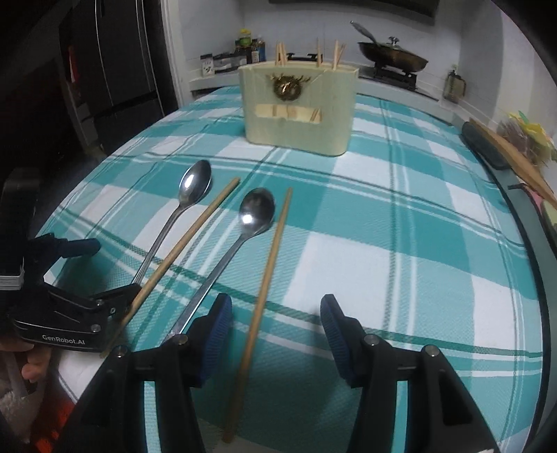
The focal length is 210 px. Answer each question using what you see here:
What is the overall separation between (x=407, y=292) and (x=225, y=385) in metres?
0.153

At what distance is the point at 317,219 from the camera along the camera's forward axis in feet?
0.662

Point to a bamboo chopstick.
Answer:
(264, 278)

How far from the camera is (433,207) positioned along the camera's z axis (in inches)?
8.21

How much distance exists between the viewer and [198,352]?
0.073 meters

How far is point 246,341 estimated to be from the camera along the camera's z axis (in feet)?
0.436

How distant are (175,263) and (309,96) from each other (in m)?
0.243

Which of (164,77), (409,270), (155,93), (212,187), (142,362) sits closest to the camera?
(142,362)

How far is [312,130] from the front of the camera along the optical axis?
25.6 cm

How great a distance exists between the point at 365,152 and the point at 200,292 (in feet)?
0.968

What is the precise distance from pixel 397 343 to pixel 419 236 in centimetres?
11.4

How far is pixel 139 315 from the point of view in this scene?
14.3 centimetres

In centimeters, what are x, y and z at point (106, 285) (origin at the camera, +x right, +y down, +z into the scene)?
(-16.8, 4.4, 16.1)

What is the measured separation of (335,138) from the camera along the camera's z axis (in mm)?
256

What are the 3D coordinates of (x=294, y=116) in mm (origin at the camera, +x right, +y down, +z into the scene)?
(26, -165, 250)

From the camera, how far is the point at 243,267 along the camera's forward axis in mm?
172

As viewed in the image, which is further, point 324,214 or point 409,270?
point 324,214

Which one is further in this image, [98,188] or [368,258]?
[98,188]
